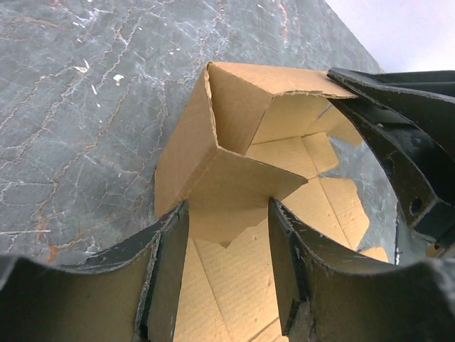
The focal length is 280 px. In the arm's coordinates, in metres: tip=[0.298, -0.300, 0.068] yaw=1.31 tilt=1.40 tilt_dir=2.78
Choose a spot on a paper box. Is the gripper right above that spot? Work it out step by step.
Paper box: pixel (252, 131)
Where the gripper would land: (219, 213)
Error right in the image ≈ -0.009 m, after correcting for the viewing angle (in raw pixels, the point is right of the landing spot)
Error up in the image ≈ 0.022 m
Image right, in the arm's axes = (cos(yaw), sin(yaw)) = (cos(1.31), sin(1.31)) = (0.258, 0.966)
Image up, in the arm's axes = (-sin(yaw), cos(yaw)) = (-0.966, 0.258)
Move = error right × image right + error up × image up = -0.009 × (0.258, 0.966) + 0.022 × (-0.966, 0.258) = (-0.024, -0.003) m
Target = tip + move = (0.298, -0.300) + (-0.024, -0.003) = (0.274, -0.303) m
Length of the move = √((-0.024)² + (-0.003)²) = 0.024 m
Lined up (within 0.02 m)? 0.024 ≥ 0.02, so no
